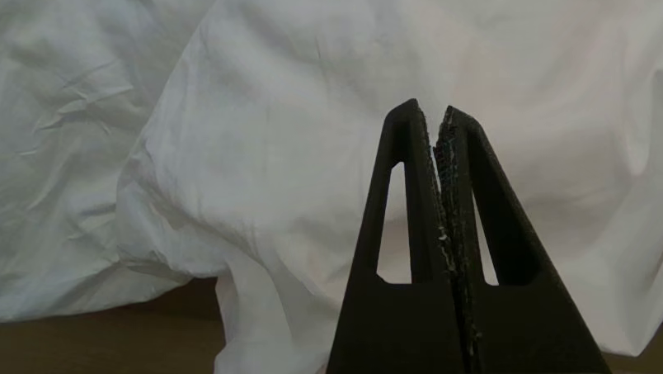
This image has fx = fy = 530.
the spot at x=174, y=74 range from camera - 289 millimetres
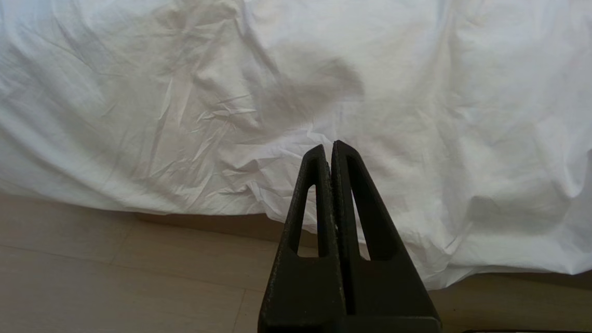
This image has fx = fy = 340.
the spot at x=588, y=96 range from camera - 302 millimetres
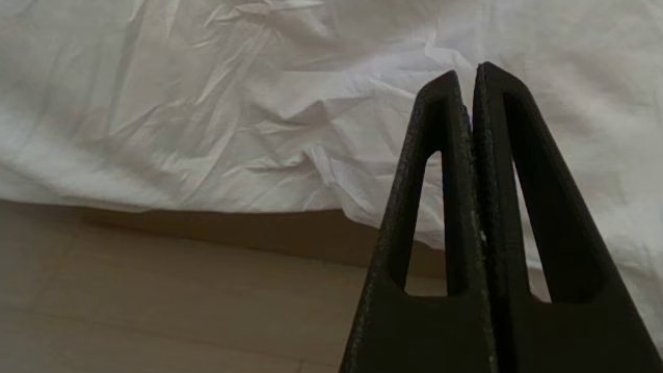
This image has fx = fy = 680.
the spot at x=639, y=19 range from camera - 302 millimetres
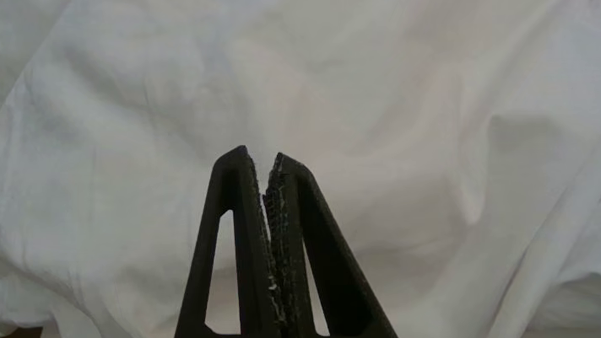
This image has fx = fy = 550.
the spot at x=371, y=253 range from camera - 222 millimetres
